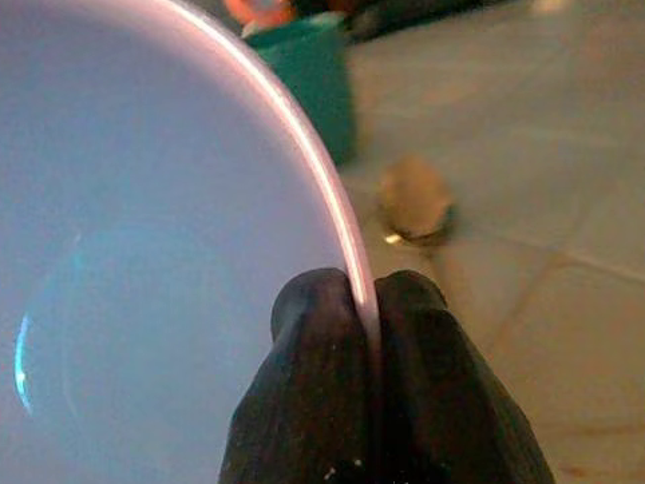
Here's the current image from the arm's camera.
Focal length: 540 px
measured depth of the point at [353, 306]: 3.1 inches
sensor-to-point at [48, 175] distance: 5.0 inches
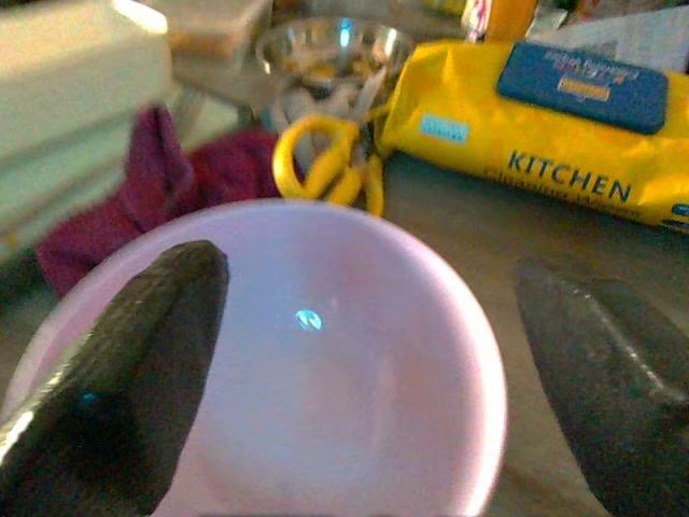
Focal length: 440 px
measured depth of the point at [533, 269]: 3.5 inches
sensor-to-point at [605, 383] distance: 2.6 inches
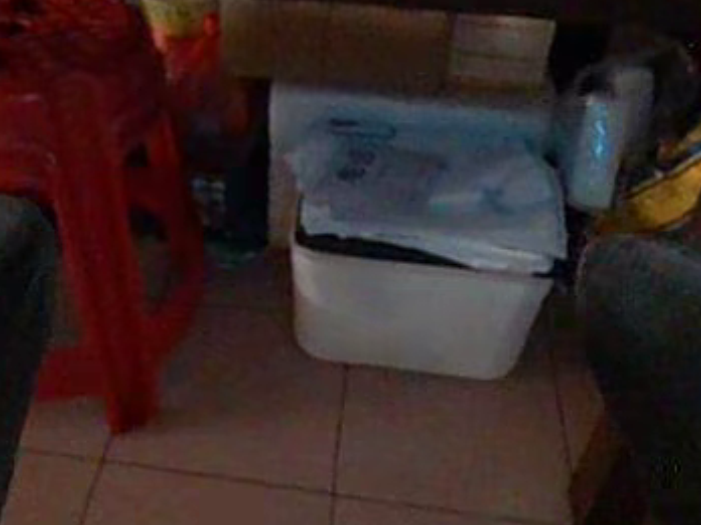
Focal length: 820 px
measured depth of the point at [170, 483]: 37.8 inches
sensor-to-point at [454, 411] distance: 42.1 inches
